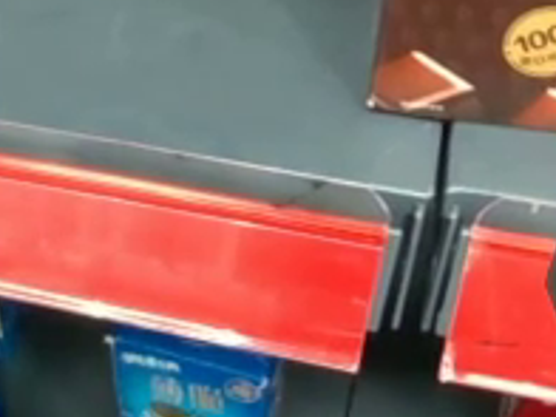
**How far does the spot at [512, 4] lie from the point of view of this shot, in centimetres? Answer in JSON.**
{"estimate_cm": 23.1}

**Please report the distance between the lens and the spot at [279, 7]. (Unit: centimetres) Answer in JSON.**
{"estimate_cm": 29.2}

**Calculate the distance from the spot at [154, 248] to the spot at [506, 182]. (Unit: centimetres) Answer in JSON.**
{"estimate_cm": 9.1}

**Need depth of the spot at [154, 248] from the camera. (Unit: centimetres) Answer in JSON.**
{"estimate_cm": 24.9}

